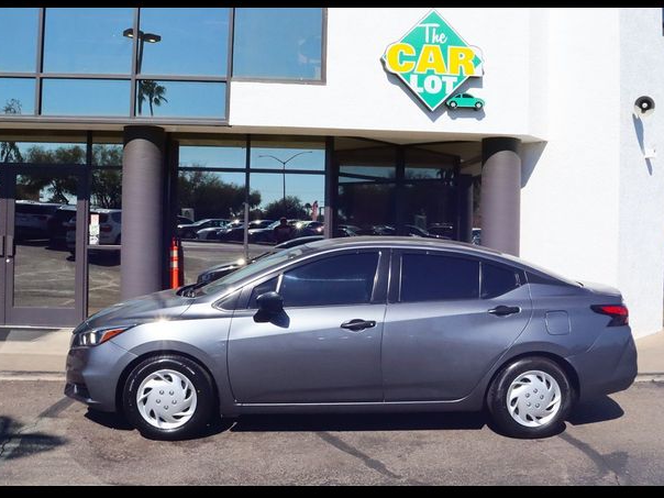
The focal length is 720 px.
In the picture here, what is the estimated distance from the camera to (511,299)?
5.78m

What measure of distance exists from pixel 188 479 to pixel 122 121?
6244 mm

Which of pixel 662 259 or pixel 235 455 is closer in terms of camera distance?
pixel 235 455

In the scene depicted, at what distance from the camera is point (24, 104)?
978cm

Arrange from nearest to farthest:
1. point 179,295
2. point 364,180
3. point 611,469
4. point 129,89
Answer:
point 611,469
point 179,295
point 129,89
point 364,180

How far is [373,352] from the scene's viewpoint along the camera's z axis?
5515mm

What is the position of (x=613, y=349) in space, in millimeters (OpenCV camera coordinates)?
(2270, 805, 5790)

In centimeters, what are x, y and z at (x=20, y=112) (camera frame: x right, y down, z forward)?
(-420, -184, 976)

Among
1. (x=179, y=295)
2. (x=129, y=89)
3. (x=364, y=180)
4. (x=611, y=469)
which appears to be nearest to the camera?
(x=611, y=469)

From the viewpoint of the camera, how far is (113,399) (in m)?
5.50

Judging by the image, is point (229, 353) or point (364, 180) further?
point (364, 180)

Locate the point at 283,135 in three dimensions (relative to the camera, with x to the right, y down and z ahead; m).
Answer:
(-0.72, -1.67, 10.66)

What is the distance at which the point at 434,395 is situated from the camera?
18.4 ft

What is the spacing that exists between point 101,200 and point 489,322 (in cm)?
680

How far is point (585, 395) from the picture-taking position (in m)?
5.75

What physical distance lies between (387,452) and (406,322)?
0.98 metres

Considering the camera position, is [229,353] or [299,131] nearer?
[229,353]

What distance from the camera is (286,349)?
5.46m

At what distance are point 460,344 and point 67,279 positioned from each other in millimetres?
6905

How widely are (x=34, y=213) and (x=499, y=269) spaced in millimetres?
7374

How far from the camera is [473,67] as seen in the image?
984 centimetres

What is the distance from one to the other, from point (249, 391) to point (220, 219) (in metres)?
5.43

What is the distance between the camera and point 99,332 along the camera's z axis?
5588 mm
